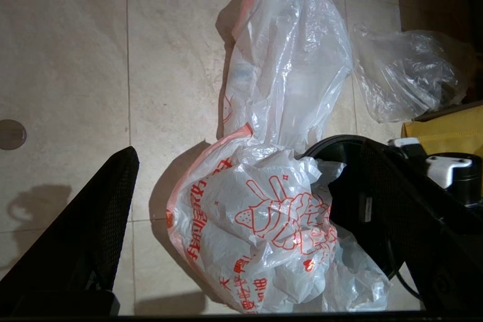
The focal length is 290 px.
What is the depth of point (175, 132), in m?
0.653
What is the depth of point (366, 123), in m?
0.827
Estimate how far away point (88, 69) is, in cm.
60.3
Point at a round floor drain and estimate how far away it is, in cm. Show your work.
Location: (7, 133)
Opposite edges: (8, 119), (8, 150)
Size in the image = 150 - 119 = 31 px
Real size ~ 5.8 cm
Depth = focal length * real size / size in the image = 290 * 5.8 / 31 = 54.3 cm
